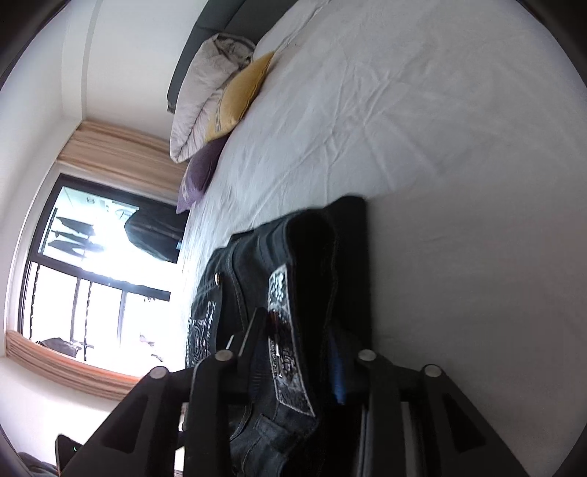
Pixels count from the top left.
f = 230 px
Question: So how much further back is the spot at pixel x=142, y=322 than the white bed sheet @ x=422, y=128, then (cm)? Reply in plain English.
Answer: About 251.4 cm further away.

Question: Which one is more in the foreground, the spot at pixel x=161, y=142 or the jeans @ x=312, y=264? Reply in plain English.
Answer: Looks like the jeans @ x=312, y=264.

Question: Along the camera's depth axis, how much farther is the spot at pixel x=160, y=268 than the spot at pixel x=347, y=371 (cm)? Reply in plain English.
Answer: The spot at pixel x=160, y=268 is farther by 224.0 cm.

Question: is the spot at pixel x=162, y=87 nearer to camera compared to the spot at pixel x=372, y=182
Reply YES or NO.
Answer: NO.

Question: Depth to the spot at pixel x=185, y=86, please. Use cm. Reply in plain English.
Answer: Around 106.4 cm.

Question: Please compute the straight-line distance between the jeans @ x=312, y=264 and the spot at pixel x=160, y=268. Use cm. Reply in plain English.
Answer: approx 268.7 cm

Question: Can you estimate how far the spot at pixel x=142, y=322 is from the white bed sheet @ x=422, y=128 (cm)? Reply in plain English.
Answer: Around 354.5 cm, point to point.

